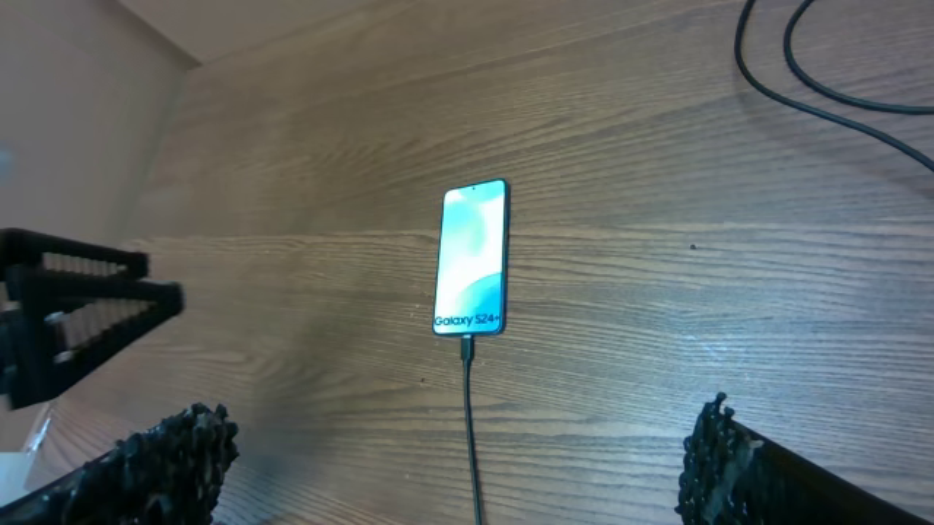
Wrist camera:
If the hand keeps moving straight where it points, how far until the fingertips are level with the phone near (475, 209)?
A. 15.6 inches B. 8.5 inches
A
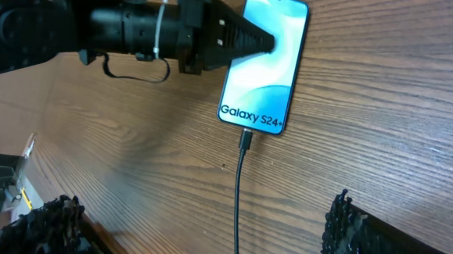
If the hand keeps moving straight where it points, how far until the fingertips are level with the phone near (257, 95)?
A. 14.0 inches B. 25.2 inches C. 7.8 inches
C
